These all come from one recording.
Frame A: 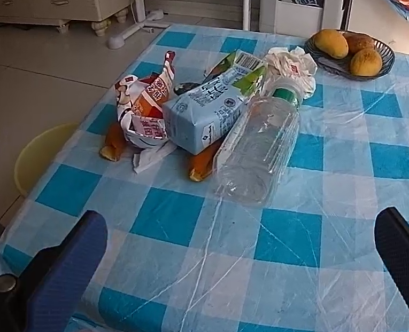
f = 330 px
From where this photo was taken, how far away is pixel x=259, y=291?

About 9.4in.

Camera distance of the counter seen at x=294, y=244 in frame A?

About 10.4in.

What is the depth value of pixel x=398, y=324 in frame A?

About 7.8in.

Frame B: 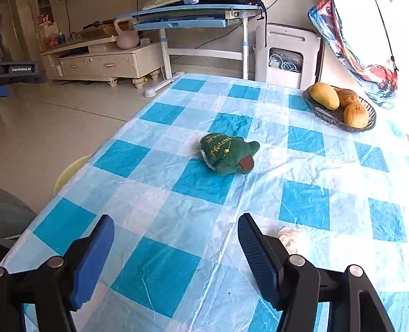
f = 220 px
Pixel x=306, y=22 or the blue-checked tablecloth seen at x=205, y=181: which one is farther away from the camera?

Pixel x=306, y=22.

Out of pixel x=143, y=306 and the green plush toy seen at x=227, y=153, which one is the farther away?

The green plush toy seen at x=227, y=153.

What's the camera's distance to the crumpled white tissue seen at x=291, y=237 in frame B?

About 6.2in.

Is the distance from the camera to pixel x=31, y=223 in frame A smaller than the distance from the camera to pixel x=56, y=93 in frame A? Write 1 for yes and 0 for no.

1

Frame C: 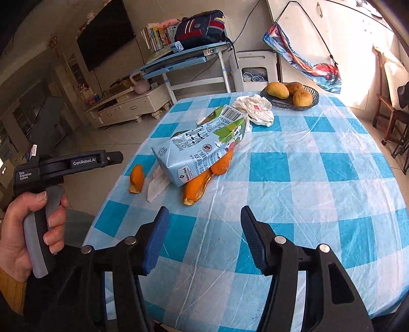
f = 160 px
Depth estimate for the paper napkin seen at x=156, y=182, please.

About 9.1in.

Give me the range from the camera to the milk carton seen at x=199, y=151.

About 6.8in.

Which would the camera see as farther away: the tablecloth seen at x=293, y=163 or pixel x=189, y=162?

The tablecloth seen at x=293, y=163.

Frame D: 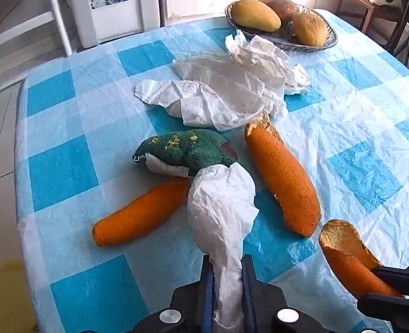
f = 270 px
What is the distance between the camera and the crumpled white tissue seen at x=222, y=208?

About 4.6in.

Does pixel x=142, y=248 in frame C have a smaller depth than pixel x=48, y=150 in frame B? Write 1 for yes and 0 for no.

1

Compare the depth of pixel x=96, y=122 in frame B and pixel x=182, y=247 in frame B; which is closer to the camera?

Pixel x=182, y=247 in frame B.

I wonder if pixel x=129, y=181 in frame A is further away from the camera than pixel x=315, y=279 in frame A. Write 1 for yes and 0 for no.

1

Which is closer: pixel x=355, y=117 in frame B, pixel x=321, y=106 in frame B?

Pixel x=355, y=117 in frame B.

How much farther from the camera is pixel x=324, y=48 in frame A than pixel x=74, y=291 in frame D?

13.1in.

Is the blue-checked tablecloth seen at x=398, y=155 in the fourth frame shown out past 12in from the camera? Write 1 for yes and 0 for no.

0

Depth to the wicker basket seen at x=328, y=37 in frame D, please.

About 11.5in.

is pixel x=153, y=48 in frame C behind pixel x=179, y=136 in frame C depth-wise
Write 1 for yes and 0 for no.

1

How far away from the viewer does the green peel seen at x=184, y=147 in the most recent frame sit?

About 6.3in.

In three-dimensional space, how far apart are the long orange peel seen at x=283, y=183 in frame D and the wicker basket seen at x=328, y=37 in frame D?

About 9.6in.

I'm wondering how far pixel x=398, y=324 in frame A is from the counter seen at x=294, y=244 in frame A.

About 4.4in.

